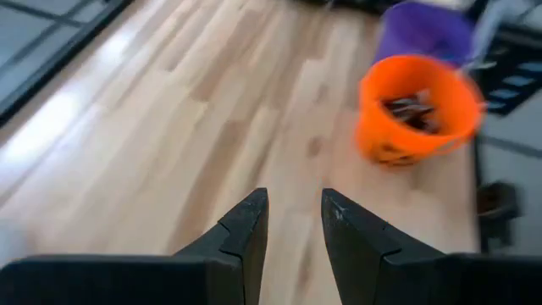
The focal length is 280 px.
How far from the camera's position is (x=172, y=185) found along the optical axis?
399 mm

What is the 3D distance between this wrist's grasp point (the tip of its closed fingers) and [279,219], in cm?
28.5

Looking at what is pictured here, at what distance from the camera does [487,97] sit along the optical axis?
71.3 cm

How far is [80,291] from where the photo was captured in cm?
3.5

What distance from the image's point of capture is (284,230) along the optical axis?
1.239 feet

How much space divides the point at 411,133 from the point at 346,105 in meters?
0.184

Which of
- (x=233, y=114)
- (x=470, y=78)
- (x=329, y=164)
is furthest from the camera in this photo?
(x=470, y=78)

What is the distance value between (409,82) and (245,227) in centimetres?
42.7

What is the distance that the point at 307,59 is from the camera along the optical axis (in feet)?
1.831

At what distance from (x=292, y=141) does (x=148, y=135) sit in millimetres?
233

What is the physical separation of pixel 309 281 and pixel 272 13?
0.567 m

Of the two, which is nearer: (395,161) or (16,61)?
(395,161)

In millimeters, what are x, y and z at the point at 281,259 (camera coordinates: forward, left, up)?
(358, -12, -137)

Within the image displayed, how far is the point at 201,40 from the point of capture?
56.4cm

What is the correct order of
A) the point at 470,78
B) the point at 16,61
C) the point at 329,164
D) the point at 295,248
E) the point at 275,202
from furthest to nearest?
the point at 16,61 → the point at 470,78 → the point at 329,164 → the point at 275,202 → the point at 295,248

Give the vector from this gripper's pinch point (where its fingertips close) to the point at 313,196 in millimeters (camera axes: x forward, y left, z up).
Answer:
(298, -51, -42)

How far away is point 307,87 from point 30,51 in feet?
6.704

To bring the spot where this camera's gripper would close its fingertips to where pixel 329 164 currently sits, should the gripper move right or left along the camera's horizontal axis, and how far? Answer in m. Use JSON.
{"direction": "right", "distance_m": 0.079}

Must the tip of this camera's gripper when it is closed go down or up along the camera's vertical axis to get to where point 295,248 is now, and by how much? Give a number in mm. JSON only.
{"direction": "down", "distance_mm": 107}

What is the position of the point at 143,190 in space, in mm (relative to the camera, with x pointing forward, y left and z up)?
(392, 185, -51)

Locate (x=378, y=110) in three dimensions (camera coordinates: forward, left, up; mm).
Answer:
(344, -134, 56)

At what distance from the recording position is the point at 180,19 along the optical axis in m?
0.594

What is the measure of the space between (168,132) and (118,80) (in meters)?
0.156

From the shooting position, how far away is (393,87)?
16.44 inches

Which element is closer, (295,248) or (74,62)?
(295,248)

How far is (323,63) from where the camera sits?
0.557 meters

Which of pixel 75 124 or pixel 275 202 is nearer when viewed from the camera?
pixel 275 202
